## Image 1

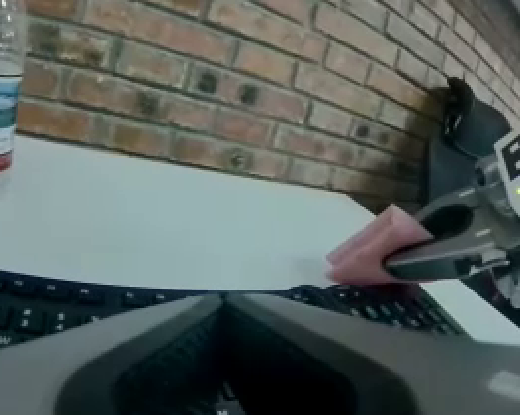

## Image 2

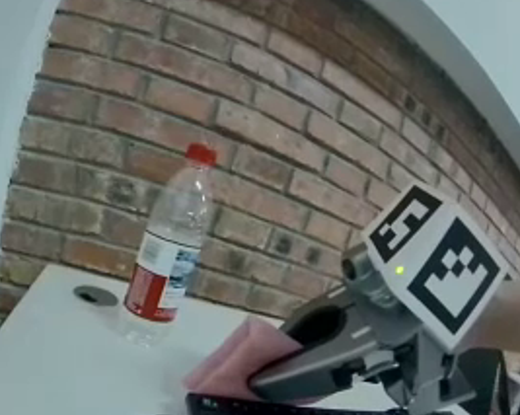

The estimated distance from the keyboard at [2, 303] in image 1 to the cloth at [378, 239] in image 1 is 288 mm.
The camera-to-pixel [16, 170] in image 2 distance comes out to 363 mm.
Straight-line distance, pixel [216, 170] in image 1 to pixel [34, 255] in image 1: 365 mm.
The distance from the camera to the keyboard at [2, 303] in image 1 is 128 mm.
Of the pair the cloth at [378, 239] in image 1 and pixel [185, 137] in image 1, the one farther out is pixel [185, 137] in image 1.
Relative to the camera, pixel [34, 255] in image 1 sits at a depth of 198 mm.
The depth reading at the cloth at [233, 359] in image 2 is 204 mm.
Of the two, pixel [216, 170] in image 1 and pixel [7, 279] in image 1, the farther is pixel [216, 170] in image 1.
